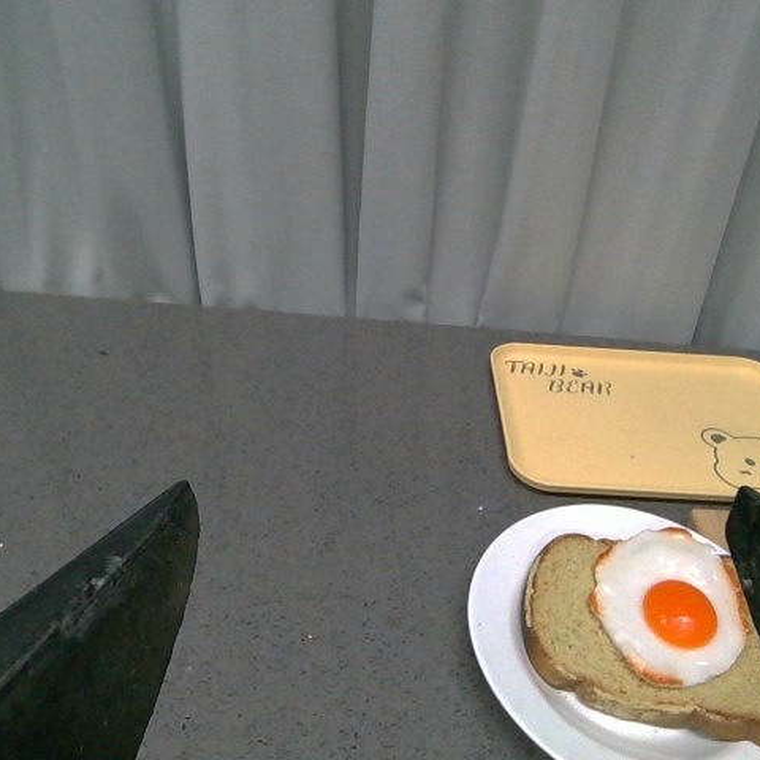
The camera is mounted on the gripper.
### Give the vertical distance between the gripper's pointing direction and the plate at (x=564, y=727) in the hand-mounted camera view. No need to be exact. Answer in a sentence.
I'd say 25 centimetres down.

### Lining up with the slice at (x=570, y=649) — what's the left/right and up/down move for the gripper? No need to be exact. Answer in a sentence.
8 centimetres to the right and 23 centimetres down should do it.

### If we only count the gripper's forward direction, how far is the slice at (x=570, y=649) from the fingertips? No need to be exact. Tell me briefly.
15 centimetres forward.

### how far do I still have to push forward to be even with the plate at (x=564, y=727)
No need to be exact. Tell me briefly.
Roughly 12 centimetres.

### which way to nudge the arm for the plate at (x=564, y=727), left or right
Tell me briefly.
Right.

